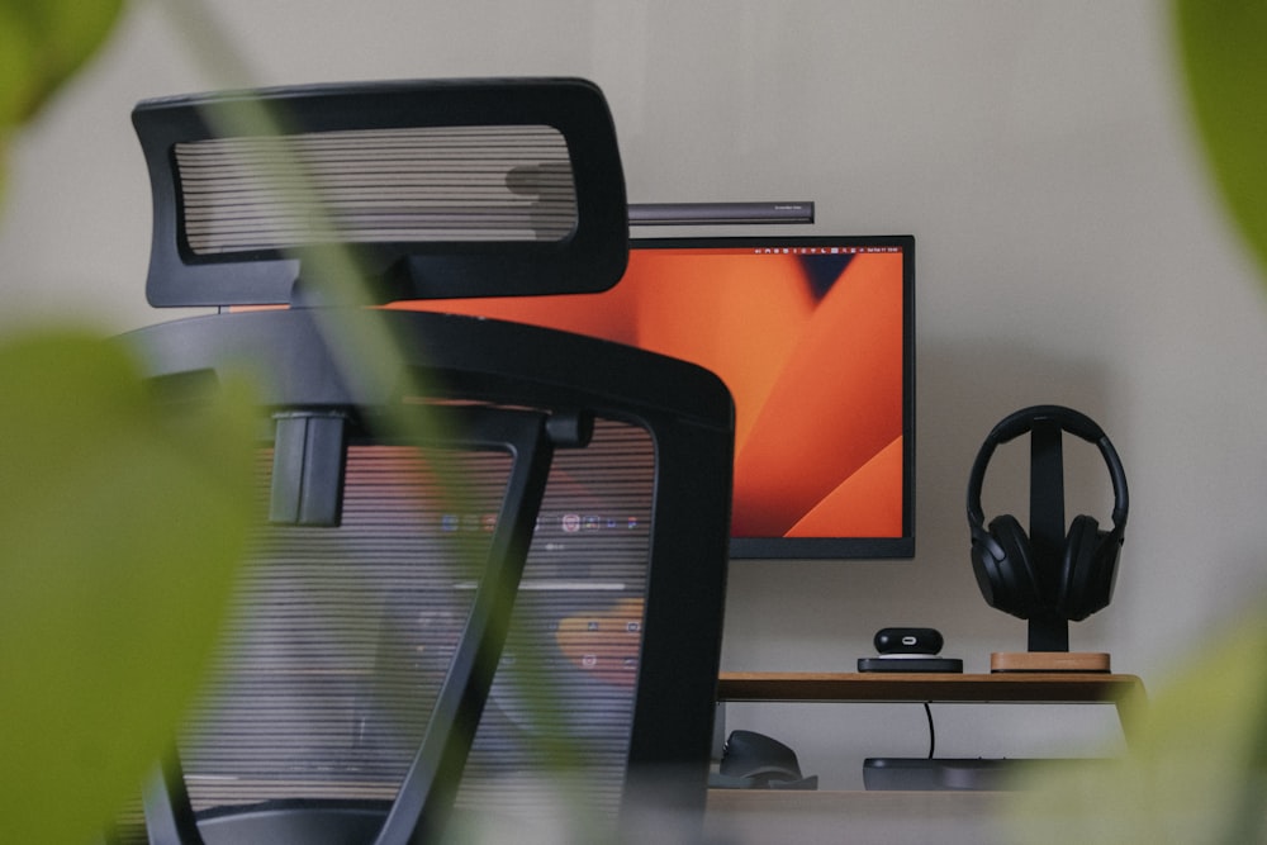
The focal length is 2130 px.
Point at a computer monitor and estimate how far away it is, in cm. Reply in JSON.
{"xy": [778, 375], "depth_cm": 222.1}
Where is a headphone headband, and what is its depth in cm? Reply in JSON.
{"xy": [1064, 425], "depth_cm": 212.4}
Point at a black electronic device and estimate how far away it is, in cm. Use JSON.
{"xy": [957, 773], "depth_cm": 198.7}
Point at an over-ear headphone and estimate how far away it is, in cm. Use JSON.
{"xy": [1014, 547], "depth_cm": 206.7}
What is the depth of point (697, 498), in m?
1.415
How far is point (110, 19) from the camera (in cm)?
77.6
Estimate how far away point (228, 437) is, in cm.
77.2
